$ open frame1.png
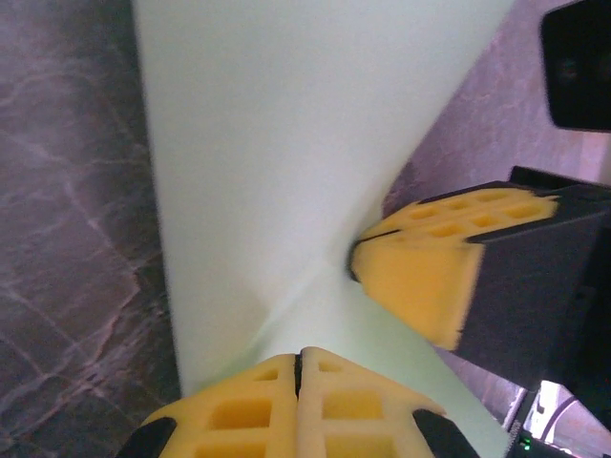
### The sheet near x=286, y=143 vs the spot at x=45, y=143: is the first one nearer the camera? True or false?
false

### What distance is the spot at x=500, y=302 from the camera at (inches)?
It's 4.2 inches away.

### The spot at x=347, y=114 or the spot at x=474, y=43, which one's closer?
The spot at x=347, y=114, it seems.

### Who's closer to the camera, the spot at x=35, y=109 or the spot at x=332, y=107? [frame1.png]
Closer: the spot at x=35, y=109

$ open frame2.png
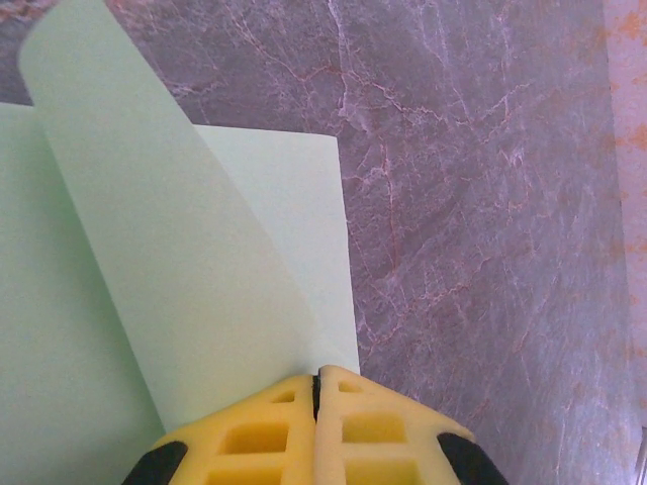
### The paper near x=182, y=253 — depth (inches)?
I'd say 2.9 inches.

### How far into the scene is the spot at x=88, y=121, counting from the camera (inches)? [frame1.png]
The camera is 2.6 inches from the spot at x=88, y=121.

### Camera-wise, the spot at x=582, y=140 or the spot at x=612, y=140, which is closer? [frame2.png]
That's the spot at x=582, y=140.

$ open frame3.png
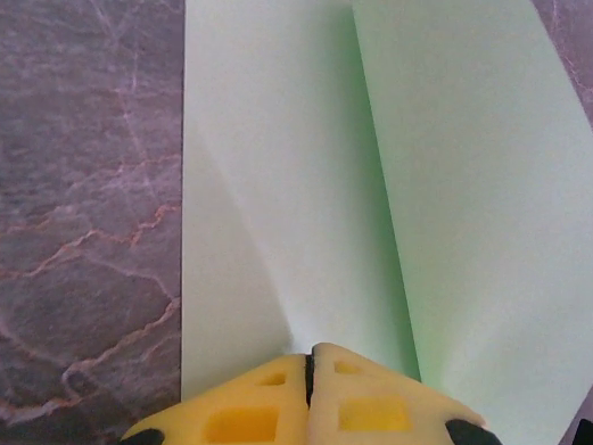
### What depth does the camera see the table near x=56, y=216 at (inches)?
Maybe 2.6 inches.

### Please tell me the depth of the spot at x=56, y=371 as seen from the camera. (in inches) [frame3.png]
It's 2.7 inches away.

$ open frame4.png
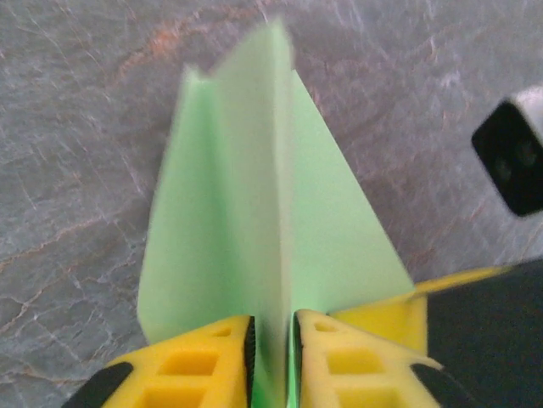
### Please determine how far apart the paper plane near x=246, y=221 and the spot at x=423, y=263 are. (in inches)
My estimate is 4.8 inches.

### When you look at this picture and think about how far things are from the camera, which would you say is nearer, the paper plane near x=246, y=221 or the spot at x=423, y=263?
The paper plane near x=246, y=221, it seems.

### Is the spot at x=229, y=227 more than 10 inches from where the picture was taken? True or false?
false

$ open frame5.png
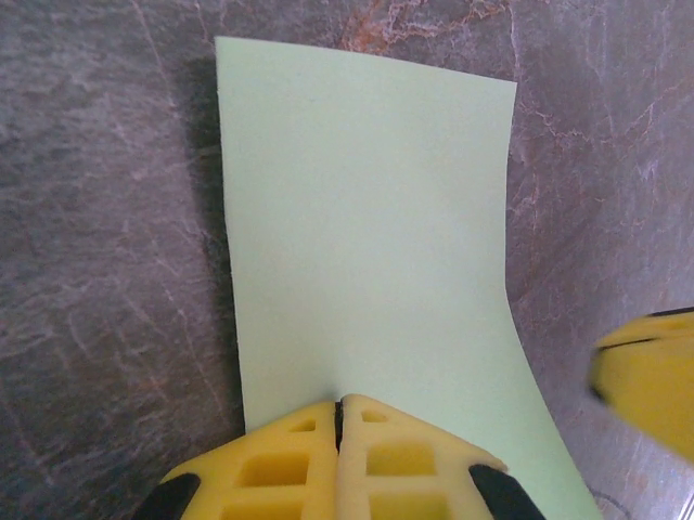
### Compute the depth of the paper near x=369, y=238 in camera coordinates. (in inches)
Looks like 3.7 inches.

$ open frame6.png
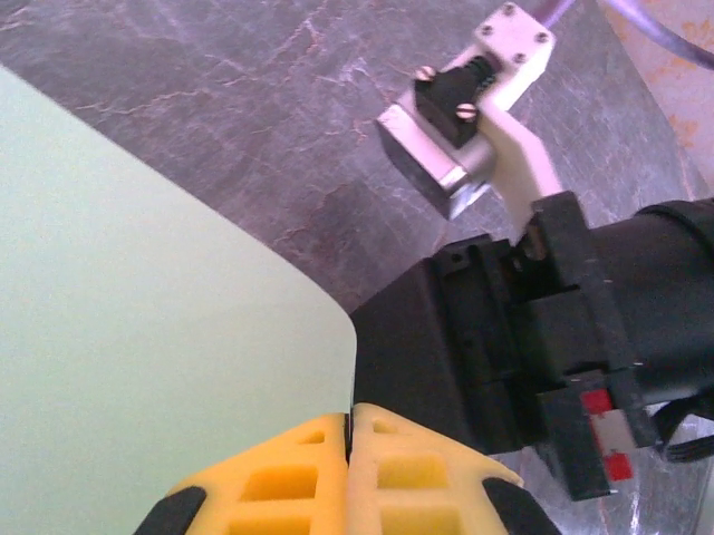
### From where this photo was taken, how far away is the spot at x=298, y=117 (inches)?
The depth is 7.9 inches.

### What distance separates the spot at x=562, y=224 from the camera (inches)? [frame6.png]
I'd estimate 4.1 inches.

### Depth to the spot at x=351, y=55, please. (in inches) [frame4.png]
Close to 8.2 inches.

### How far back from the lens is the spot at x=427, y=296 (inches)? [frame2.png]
It's roughly 5.7 inches from the lens.

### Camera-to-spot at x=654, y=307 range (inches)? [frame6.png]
It's about 4.5 inches away.

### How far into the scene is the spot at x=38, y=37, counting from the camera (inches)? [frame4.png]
The depth is 5.3 inches.

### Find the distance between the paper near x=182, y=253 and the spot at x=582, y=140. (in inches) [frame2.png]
Around 15.0 inches, point to point.

